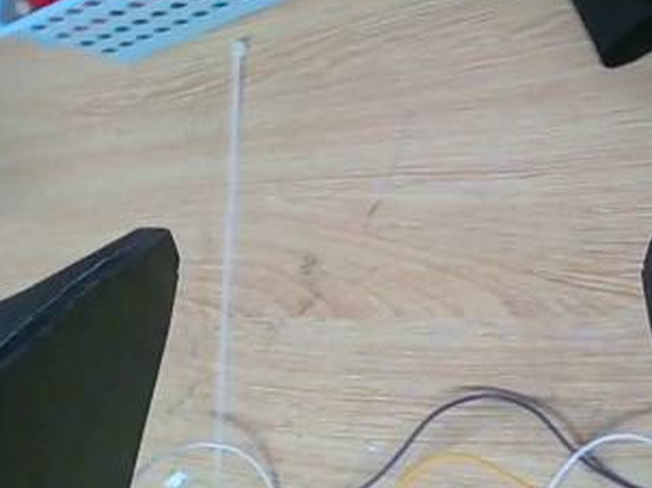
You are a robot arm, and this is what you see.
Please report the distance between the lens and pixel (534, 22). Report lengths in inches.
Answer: Approximately 14.1 inches.
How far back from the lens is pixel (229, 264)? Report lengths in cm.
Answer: Approximately 45.2 centimeters.
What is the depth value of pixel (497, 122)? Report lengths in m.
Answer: Approximately 0.364 meters.
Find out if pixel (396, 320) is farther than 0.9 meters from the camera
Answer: Nope.
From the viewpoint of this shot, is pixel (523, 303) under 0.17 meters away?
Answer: Nope.
